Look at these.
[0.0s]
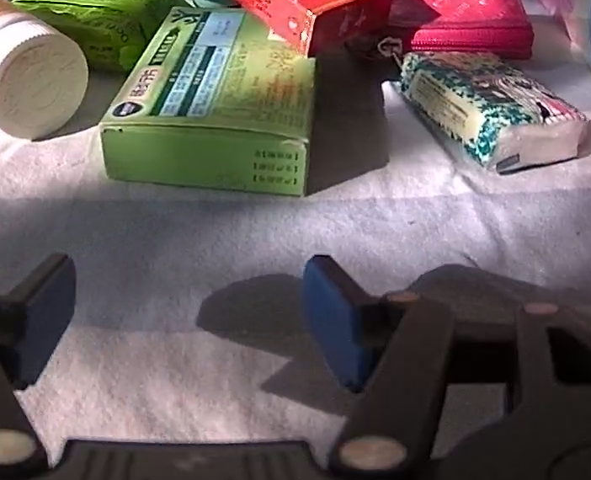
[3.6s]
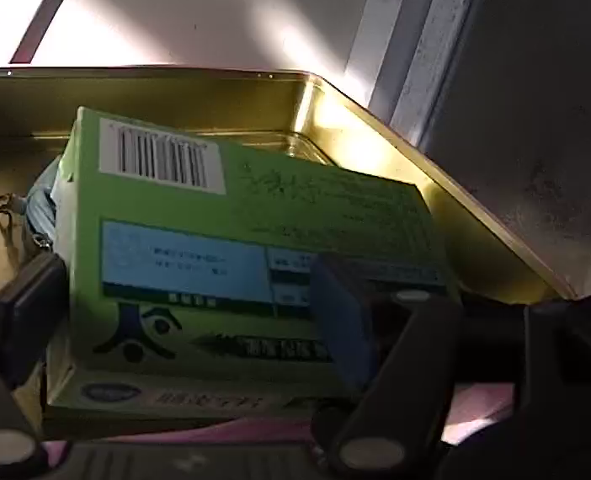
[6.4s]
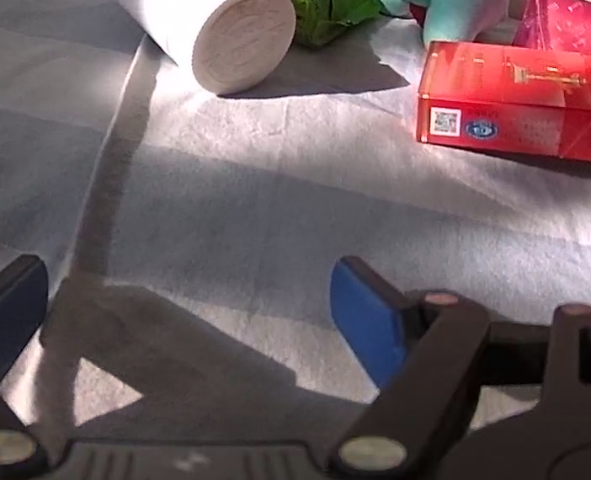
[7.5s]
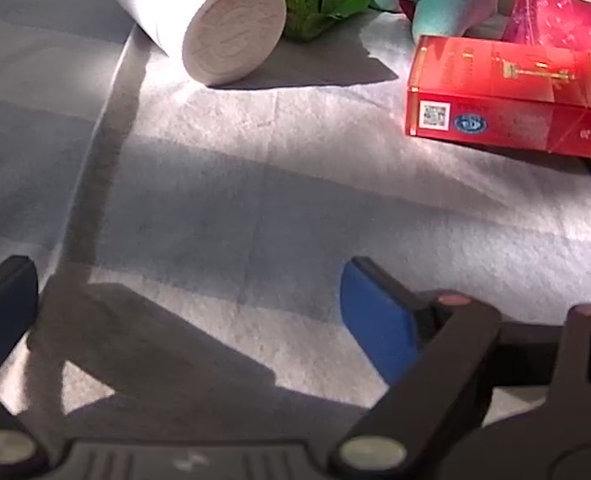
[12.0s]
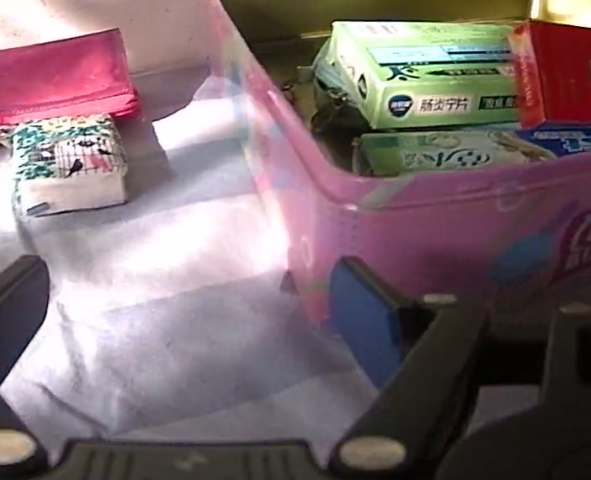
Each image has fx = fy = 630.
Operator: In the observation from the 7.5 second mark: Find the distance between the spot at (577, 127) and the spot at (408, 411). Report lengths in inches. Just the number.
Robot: 7.9
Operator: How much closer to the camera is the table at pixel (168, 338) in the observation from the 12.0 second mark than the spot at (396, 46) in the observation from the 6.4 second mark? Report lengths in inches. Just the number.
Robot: 3.3
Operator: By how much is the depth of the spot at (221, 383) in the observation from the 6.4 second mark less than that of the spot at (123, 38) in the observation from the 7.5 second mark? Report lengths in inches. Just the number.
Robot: 4.1
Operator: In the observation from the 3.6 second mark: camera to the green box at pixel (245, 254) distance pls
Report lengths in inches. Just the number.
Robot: 5.7
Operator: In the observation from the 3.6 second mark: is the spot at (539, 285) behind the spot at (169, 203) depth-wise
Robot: yes
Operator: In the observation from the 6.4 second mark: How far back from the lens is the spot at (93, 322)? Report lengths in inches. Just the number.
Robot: 6.3
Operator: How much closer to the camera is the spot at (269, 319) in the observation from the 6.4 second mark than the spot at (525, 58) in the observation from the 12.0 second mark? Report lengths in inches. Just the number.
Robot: 5.1
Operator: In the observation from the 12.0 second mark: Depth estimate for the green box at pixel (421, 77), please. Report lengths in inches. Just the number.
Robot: 12.2
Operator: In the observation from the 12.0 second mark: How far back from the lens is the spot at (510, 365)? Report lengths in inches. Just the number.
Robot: 3.9
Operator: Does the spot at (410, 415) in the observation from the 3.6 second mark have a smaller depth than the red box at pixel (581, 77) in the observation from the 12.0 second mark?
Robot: yes
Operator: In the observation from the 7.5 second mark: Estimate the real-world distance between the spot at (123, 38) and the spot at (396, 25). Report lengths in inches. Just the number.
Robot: 6.3
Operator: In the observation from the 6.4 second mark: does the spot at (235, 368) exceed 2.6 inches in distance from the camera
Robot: yes
